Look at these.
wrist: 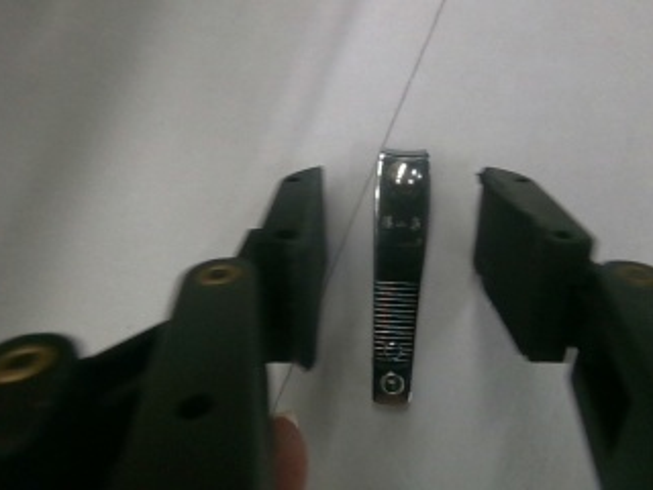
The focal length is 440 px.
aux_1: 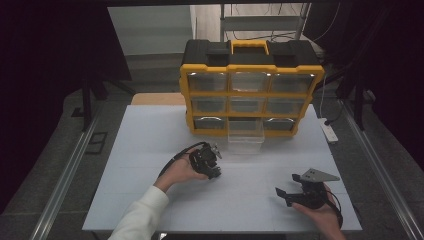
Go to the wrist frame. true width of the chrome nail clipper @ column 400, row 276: 0.4 inches
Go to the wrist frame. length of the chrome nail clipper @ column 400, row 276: 2.3 inches
